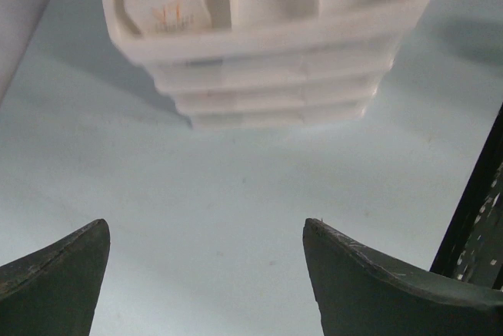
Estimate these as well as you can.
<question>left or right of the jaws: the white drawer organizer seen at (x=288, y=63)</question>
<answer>Right.</answer>
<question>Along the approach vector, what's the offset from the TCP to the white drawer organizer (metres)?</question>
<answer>0.195 m.</answer>
